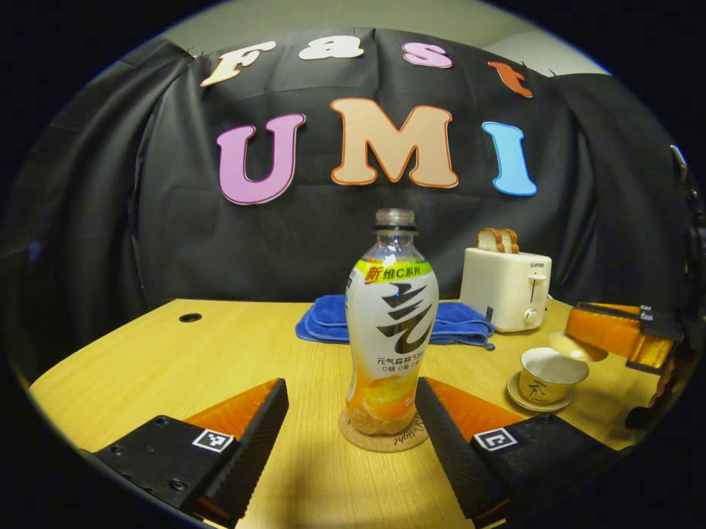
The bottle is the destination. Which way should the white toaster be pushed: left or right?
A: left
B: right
A
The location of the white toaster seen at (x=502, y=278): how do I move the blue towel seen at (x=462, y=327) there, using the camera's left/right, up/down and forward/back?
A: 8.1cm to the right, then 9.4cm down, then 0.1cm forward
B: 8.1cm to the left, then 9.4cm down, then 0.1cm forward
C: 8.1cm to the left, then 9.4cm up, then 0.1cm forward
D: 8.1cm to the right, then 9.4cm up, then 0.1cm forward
D
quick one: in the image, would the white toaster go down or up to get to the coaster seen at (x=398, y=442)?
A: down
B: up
A
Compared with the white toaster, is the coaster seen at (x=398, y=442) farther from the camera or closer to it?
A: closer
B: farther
A
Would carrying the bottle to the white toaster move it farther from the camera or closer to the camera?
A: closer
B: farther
B
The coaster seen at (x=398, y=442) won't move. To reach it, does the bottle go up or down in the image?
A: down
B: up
A
